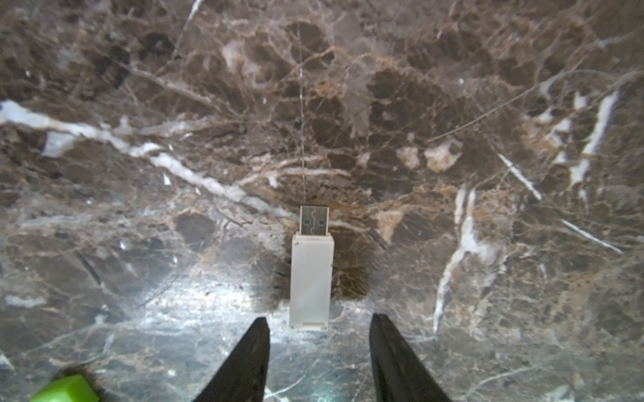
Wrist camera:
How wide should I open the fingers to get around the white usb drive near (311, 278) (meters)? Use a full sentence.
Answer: To grasp the white usb drive near (311, 278), the gripper must open about 0.018 meters.
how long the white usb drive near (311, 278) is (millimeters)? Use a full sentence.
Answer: The physical length of the white usb drive near (311, 278) comes to roughly 53 millimeters.
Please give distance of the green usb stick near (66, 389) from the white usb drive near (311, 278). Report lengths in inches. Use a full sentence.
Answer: The Euclidean distance from the green usb stick near (66, 389) to the white usb drive near (311, 278) measures 4.7 inches.
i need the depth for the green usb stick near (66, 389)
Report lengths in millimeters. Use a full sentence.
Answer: The estimated depth of the green usb stick near (66, 389) from the camera is 100 millimeters.
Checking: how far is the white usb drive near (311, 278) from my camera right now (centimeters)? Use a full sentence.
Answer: In this image, the depth of the white usb drive near (311, 278) is roughly 9.7 centimeters.
